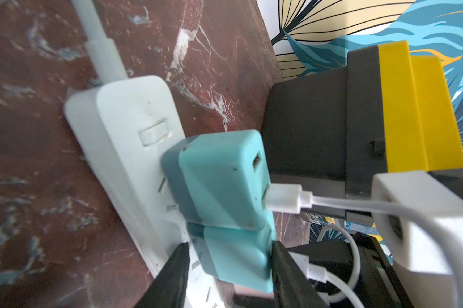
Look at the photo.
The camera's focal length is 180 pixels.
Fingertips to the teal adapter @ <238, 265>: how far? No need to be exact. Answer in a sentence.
The distance separating the teal adapter @ <238, 265> from the fingertips is 1 centimetre.

